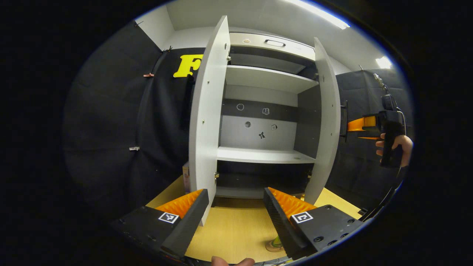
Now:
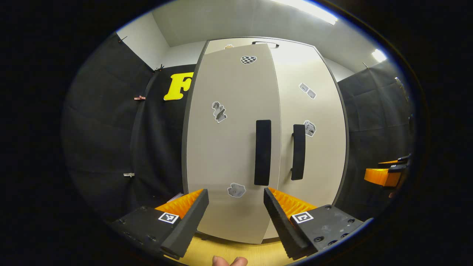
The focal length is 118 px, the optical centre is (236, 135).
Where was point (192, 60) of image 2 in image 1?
[201, 44]
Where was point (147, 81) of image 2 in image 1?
[156, 60]
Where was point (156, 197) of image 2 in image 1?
[159, 171]
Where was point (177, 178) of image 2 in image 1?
[183, 148]
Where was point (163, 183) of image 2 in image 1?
[167, 155]
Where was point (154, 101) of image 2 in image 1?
[163, 77]
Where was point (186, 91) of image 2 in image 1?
[196, 70]
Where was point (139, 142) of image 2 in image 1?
[146, 116]
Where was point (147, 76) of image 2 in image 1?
[156, 56]
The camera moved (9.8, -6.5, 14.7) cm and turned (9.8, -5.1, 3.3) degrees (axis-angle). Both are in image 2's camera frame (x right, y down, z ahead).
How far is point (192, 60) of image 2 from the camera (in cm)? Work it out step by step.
Match in image 1: (201, 44)
Lens distortion: too large to triangulate
Depth ≈ 92.7 cm
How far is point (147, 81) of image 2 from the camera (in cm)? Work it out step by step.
Match in image 1: (156, 60)
Lens distortion: too large to triangulate
Depth ≈ 80.4 cm
